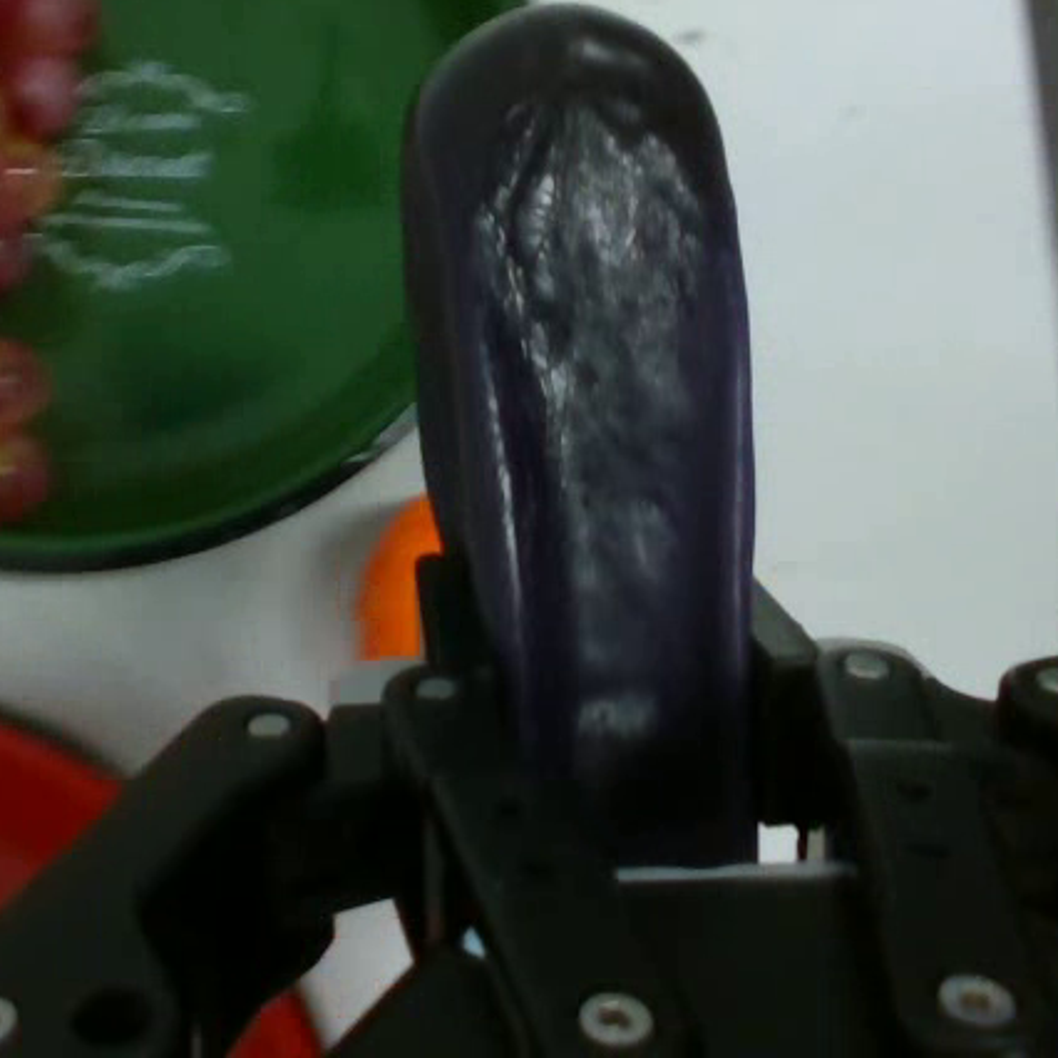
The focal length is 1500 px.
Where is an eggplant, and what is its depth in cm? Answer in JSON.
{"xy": [569, 214], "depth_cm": 15.6}
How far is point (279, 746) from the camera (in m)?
0.142
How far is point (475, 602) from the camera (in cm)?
16.8
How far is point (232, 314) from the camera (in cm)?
36.7
